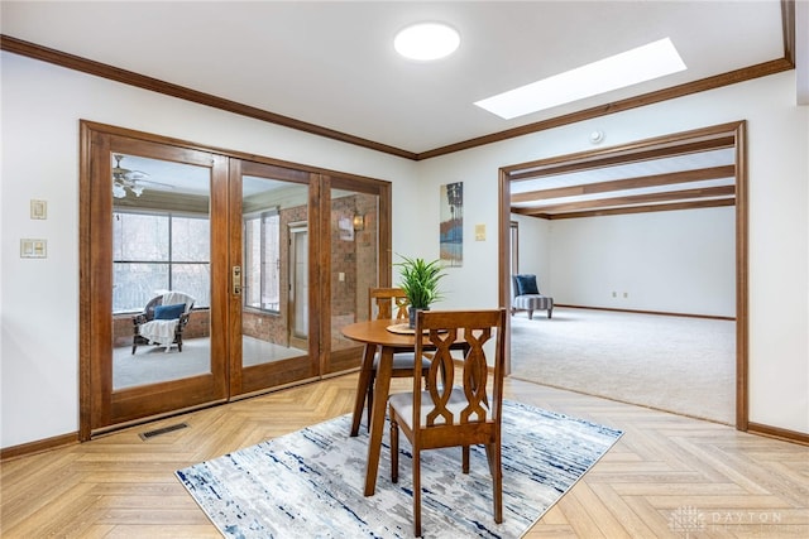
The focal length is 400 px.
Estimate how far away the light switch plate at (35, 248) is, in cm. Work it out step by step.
Opposite edges: (19, 248), (47, 248)
Actual size ≈ 15.8 cm
Size in the image = 47 - 19 = 28 px
Distance = focal length * actual size / size in the image = 400 * 15.8 / 28 = 225.7 cm
